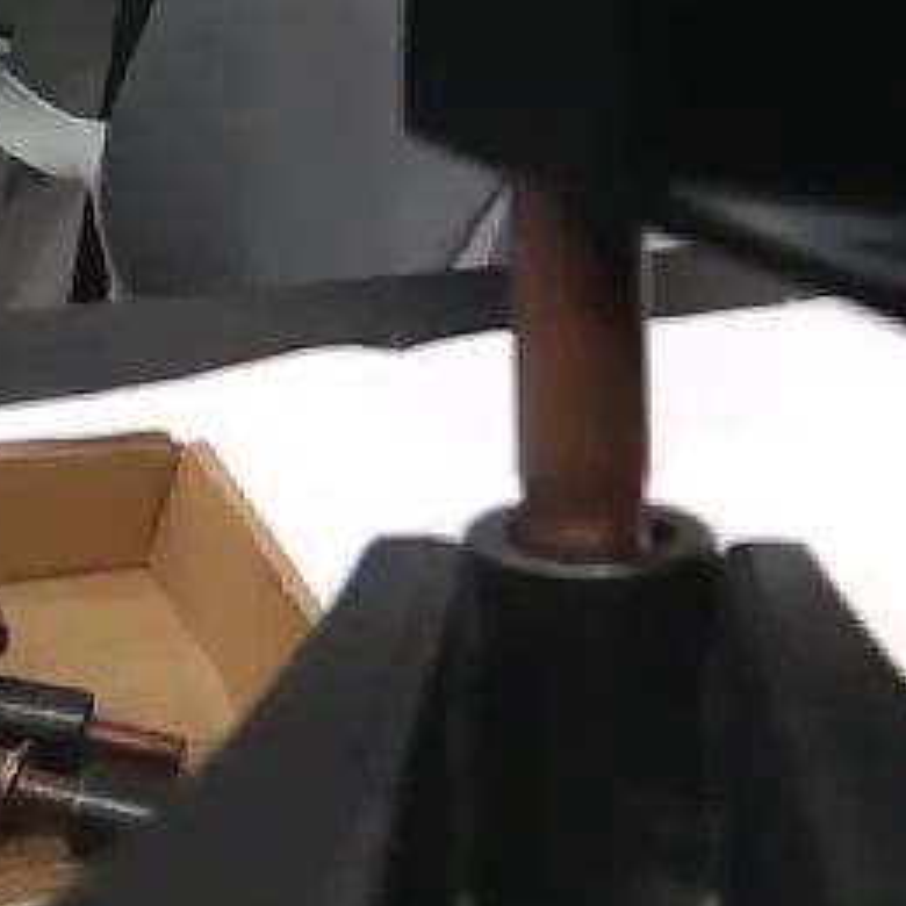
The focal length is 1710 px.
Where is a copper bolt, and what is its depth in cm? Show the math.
Pixel: (576, 259)
Edge pixels: (576, 205), (584, 557)
Span in pixels = sqrt((584 - 576)^2 + (557 - 205)^2) = 352 px
Physical span: about 2.3 cm
Distance from the camera = focal length * physical span / span in pixels = 1710 * 2.3 / 352 = 11.2 cm
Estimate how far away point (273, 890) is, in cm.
7.4
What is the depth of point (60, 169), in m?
1.366
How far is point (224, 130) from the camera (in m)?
1.201
